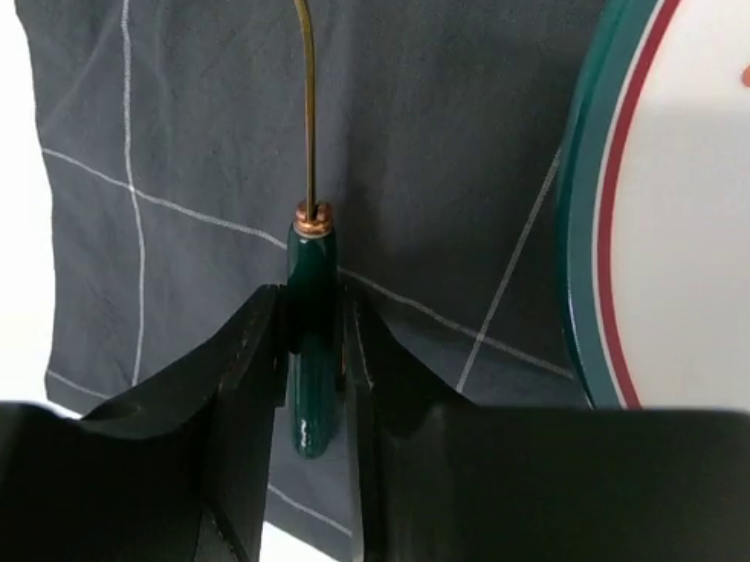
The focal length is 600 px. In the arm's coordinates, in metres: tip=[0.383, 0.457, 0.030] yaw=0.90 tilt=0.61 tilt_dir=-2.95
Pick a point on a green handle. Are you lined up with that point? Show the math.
Green handle: pixel (312, 365)
Going straight down, the gripper lands at: (319, 293)
Error right in the picture ≈ 0.006 m
Error up in the picture ≈ -0.012 m
Picture right, in the arm's axes = (cos(yaw), sin(yaw)) = (cos(0.90), sin(0.90)) = (0.622, 0.783)
Picture up, in the arm's axes = (-sin(yaw), cos(yaw)) = (-0.783, 0.622)
Move = error right × picture right + error up × picture up = 0.006 × (0.622, 0.783) + (-0.012) × (-0.783, 0.622) = (0.013, -0.003) m
New position = tip + move = (0.383, 0.457) + (0.013, -0.003) = (0.396, 0.454) m
Length of the move = √(0.013² + (-0.003)²) = 0.013 m
Lined up (within 0.02 m)? 0.013 < 0.02, so yes
